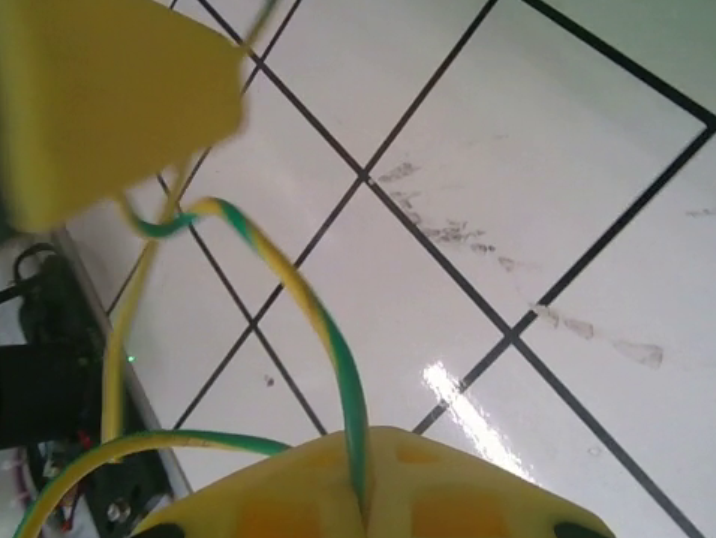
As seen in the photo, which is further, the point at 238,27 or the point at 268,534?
the point at 238,27

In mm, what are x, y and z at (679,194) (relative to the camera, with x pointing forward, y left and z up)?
(195, -106, 25)

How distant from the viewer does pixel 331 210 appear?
11.14 inches

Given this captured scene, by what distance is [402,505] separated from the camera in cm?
6.9

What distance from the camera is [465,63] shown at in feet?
0.799

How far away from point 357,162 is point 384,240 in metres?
0.040

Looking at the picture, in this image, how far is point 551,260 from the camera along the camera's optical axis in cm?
21.9

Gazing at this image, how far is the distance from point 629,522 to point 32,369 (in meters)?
0.328

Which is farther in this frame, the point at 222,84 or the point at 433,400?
the point at 433,400

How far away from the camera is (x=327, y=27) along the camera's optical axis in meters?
0.290

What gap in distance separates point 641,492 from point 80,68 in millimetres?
206

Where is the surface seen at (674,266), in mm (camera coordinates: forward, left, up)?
(194, -104, 1)

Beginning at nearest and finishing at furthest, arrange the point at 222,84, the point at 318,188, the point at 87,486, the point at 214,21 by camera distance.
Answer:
1. the point at 222,84
2. the point at 318,188
3. the point at 214,21
4. the point at 87,486

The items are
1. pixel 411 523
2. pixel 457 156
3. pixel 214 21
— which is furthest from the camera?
pixel 214 21

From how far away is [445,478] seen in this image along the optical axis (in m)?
0.074

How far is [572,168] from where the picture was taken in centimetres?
21.6

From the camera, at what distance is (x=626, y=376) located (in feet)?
0.663

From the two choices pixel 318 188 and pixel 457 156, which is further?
pixel 318 188

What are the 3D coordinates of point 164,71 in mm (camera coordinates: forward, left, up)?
(80, 27, 27)

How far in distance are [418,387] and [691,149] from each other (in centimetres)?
13.6

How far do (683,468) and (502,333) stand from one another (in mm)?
73

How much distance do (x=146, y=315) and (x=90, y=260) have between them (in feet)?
0.259

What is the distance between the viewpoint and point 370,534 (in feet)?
0.214
